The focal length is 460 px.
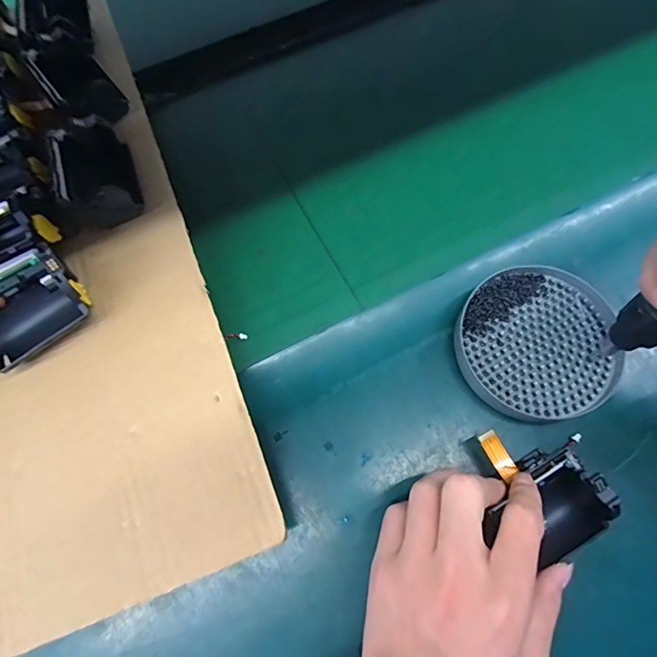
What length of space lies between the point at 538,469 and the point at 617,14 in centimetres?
61.8

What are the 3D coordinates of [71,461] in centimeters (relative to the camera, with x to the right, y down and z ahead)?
(-15.2, 7.8, 26.9)

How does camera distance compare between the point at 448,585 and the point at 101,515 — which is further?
the point at 101,515

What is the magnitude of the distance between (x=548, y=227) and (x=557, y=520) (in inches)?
8.89

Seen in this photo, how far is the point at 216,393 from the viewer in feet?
0.951

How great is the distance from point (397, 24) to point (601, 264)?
15.59 inches

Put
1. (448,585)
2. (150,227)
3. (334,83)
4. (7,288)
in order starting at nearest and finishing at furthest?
(448,585)
(7,288)
(150,227)
(334,83)

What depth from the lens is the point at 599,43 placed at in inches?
23.85

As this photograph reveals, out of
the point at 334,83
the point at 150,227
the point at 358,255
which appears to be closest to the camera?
the point at 150,227

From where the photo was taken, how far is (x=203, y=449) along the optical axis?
27.4 centimetres

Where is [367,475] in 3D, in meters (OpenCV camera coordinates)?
(0.027, 0.102, 0.319)

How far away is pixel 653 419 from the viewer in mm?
334

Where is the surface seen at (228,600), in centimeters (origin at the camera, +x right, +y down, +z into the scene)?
(-6.4, 17.4, 29.1)

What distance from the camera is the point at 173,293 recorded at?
1.049ft

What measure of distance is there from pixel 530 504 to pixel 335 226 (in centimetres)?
26.5

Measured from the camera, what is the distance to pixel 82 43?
36.8 cm

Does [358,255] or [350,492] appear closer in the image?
[350,492]

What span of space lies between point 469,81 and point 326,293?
1.404 feet

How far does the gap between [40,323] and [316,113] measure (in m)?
0.416

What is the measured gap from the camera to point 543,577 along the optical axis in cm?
27.2

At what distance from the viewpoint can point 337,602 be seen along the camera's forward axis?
0.295 metres

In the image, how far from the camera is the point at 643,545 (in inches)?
12.34
